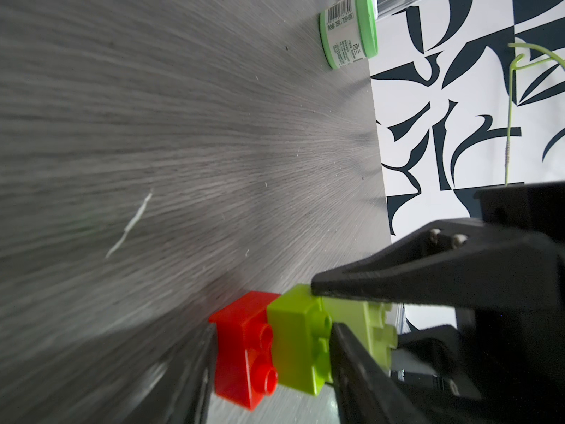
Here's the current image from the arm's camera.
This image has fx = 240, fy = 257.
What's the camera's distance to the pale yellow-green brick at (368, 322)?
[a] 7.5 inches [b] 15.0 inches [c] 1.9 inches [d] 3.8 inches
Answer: [d] 3.8 inches
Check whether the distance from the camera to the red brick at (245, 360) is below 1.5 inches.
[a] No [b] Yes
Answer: [a] No
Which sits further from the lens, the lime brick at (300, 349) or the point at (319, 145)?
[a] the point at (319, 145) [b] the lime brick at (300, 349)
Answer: [a] the point at (319, 145)
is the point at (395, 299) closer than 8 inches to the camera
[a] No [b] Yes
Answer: [b] Yes
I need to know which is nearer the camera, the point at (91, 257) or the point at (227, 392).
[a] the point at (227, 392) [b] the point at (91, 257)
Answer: [b] the point at (91, 257)
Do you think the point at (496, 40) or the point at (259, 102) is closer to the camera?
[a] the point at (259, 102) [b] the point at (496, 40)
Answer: [a] the point at (259, 102)
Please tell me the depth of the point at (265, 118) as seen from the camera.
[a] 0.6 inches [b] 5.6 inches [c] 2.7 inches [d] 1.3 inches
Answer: [b] 5.6 inches
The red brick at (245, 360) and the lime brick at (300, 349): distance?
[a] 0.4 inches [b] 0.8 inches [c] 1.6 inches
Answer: [b] 0.8 inches
